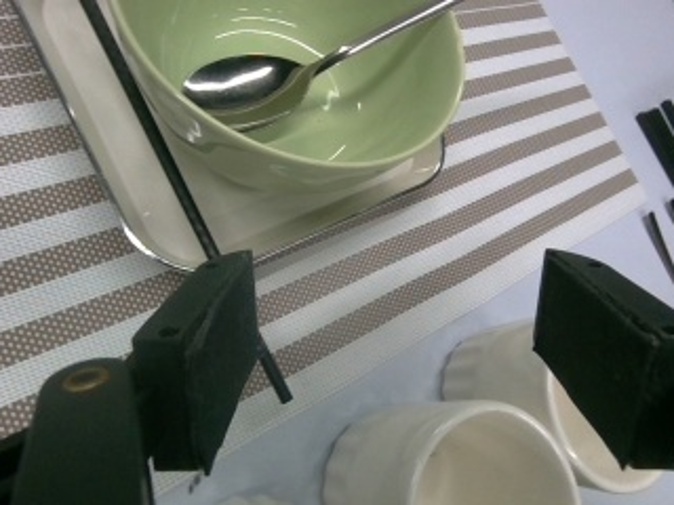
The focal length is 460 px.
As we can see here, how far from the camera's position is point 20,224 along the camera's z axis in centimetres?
16.2

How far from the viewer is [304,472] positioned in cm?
17.4

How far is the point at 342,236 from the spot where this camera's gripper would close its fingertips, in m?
0.098

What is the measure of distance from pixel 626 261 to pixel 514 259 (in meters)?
0.093

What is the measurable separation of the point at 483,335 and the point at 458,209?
0.242 ft

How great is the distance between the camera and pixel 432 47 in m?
0.184

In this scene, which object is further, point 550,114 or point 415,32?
point 550,114

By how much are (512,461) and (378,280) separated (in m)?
0.091

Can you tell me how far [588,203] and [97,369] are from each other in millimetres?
292

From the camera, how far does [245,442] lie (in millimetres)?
169

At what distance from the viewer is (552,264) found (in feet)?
0.310

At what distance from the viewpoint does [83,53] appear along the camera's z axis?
185mm

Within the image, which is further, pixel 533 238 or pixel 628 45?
pixel 628 45

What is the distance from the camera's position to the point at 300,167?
0.136 meters

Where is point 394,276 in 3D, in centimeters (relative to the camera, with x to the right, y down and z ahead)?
(2.7, 1.1, 21.3)

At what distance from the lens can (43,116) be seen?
6.90 inches

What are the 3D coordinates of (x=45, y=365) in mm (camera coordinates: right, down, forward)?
(-96, 37, 153)

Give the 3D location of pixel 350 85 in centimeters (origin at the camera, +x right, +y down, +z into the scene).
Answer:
(0.6, -7.8, 21.1)

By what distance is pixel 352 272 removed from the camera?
0.674 feet

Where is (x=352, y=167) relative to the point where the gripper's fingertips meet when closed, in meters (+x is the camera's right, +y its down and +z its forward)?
(-0.009, -0.033, 0.025)

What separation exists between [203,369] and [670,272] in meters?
0.326

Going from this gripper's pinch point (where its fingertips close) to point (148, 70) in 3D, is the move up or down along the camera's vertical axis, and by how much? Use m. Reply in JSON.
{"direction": "up", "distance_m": 0.057}

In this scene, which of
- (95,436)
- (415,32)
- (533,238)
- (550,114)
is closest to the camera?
(95,436)

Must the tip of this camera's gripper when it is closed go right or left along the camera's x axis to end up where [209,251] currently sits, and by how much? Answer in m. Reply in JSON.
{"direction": "left", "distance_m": 0.058}

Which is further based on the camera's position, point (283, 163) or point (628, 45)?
point (628, 45)

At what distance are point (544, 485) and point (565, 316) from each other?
3.25 inches

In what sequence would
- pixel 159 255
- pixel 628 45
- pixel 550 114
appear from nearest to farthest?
pixel 159 255, pixel 550 114, pixel 628 45
